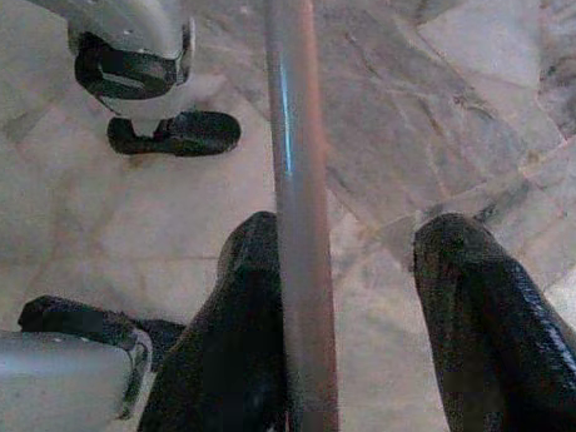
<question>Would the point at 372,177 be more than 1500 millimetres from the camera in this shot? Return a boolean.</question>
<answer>False</answer>
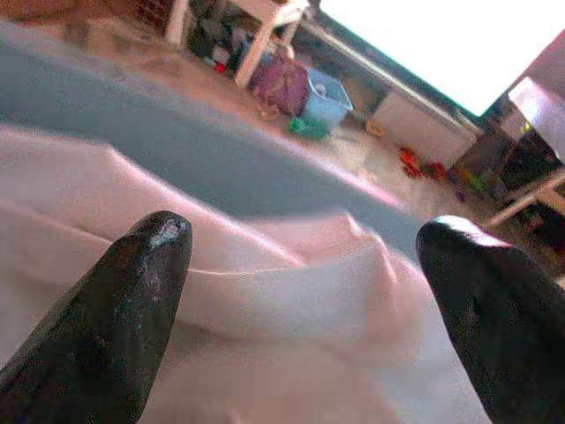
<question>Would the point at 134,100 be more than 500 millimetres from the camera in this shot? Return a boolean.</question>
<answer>False</answer>
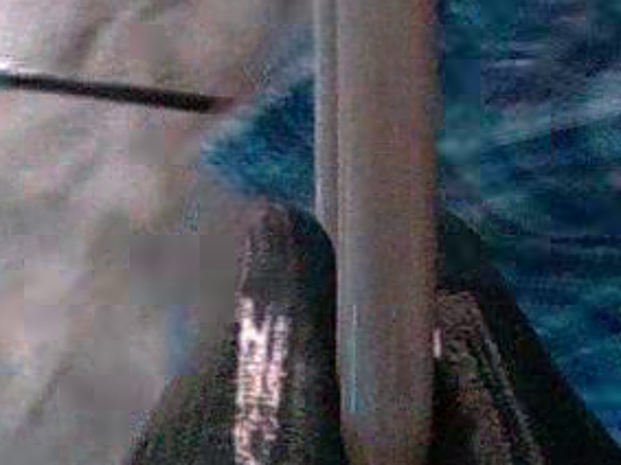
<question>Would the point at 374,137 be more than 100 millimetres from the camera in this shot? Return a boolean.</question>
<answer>False</answer>
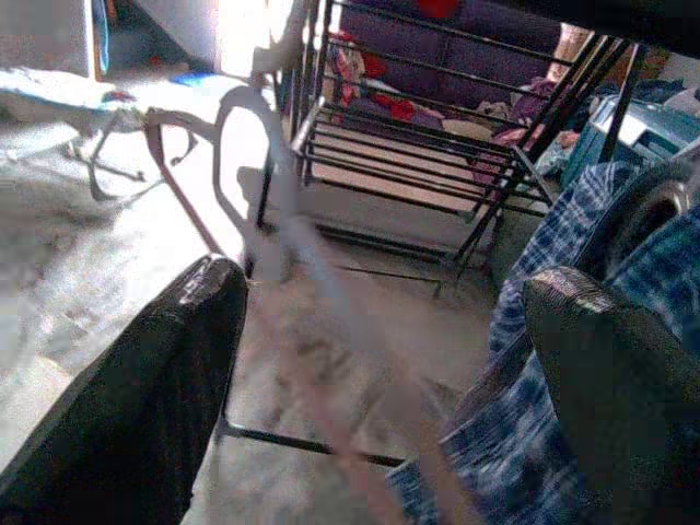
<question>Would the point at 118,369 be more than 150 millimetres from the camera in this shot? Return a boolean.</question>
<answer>False</answer>
